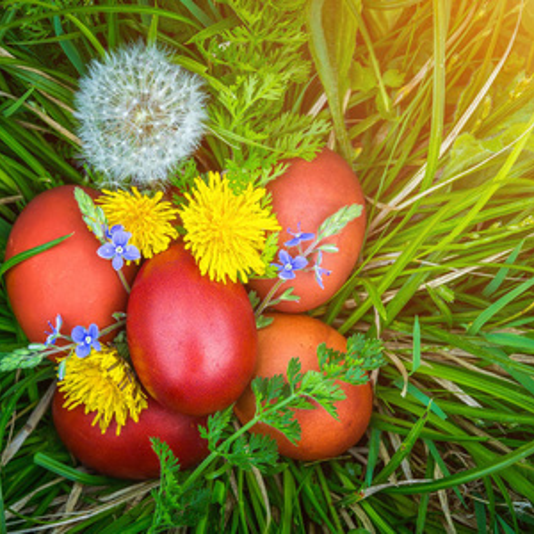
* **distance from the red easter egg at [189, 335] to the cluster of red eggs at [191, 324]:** 3 millimeters.
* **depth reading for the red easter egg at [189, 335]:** 193 millimeters.
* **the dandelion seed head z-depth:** 198 millimeters.
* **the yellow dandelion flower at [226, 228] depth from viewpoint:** 186 millimeters.
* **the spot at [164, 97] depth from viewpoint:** 199 millimeters.
